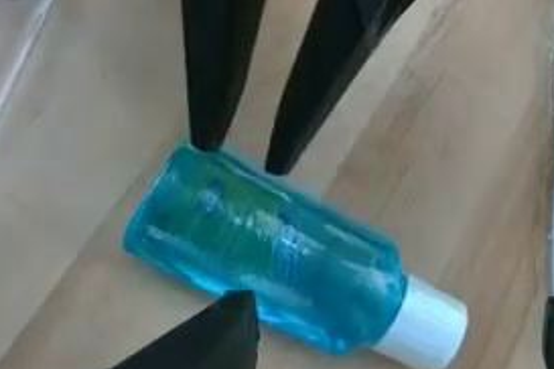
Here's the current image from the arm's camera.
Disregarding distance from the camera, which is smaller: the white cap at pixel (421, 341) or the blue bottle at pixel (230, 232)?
white cap

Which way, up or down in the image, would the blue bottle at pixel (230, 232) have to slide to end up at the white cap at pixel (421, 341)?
down

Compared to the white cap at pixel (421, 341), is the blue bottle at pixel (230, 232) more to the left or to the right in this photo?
left

